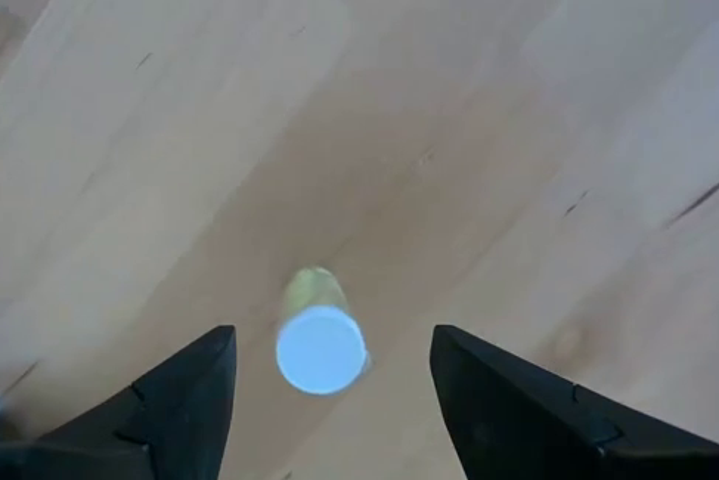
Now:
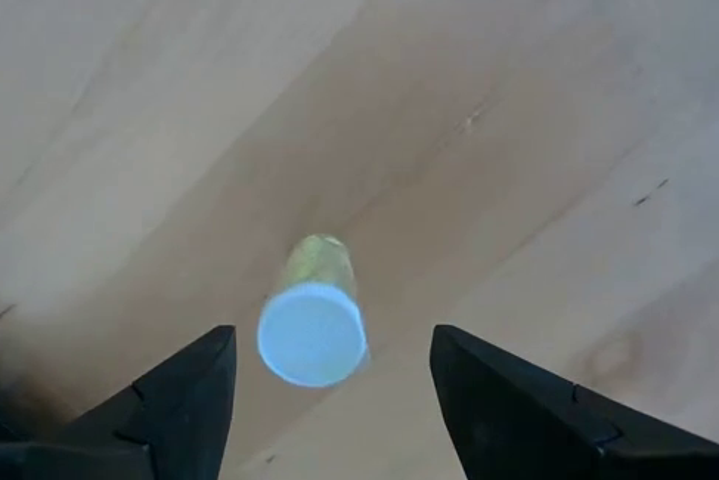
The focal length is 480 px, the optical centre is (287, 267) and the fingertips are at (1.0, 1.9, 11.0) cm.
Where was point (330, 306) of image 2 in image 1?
[334, 323]
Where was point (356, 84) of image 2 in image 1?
[326, 141]
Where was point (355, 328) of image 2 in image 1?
[356, 339]
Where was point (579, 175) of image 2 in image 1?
[517, 194]
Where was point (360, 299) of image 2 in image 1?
[354, 314]
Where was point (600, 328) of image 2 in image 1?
[555, 318]
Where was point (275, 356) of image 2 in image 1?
[292, 371]
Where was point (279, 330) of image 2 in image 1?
[293, 349]
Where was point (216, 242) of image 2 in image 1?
[220, 285]
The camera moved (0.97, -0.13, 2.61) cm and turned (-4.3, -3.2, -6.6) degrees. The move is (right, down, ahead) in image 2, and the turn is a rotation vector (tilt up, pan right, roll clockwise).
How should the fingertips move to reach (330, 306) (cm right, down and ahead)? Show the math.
Match in image 1: (334, 323)
Lens distortion: small
Without the rotation = (334, 323) rotated by (4.3, 3.2, 6.6) degrees = (356, 294)
Disparity in x = 356 − 330 = 26 px
Pixels from centre = 356 − 287 = 69 px
Depth = (focal length × move right − pixels from centre × move ahead) / disparity = (480 × 0.97 − 69 × 2.61) / 26 = (465.6 − 180.09) / 26 = 285.51 / 26 = 11.0 cm
Right of the camera = (x − centre x) × depth / focal length = (330 − 287) × 11.0 / 480 = 1.0 cm
Down from the camera = (y − centre y) × depth / focal length = (306 − 267) × 11.0 / 480 = 0.9 cm
From the fingertips = (right, down, depth) − fingertips = (1.0, 0.9, 11.0) − (1.0, 1.9, 11.0) = (0.0, -1.0, 0.0) cm
If I closed now, would that point be between the fingertips? yes
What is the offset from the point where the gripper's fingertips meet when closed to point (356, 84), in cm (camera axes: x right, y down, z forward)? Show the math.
Match in image 1: (326, 141)
Lens distortion: small
Without the rotation = (326, 141) rotated by (4.3, 3.2, 6.6) degrees = (371, 108)
Disparity in y = 108 − 84 = 24 px
Pixels from centre = 108 − 267 = -159 px
Depth = (focal length × move down − pixels from centre × move ahead) / disparity = (480 × (-0.13) − (-159) × 2.61) / 24 = (-62.4 − (-414.99)) / 24 = 352.59 / 24 = 14.7 cm
Right of the camera = (x − centre x) × depth / focal length = (356 − 287) × 14.7 / 480 = 2.1 cm
Down from the camera = (y − centre y) × depth / focal length = (84 − 267) × 14.7 / 480 = -5.6 cm
From the fingertips = (right, down, depth) − fingertips = (2.1, -5.6, 14.7) − (1.0, 1.9, 11.0) = (1.1, -7.5, 3.7) cm
If I closed now, would that point be between the fingertips? no
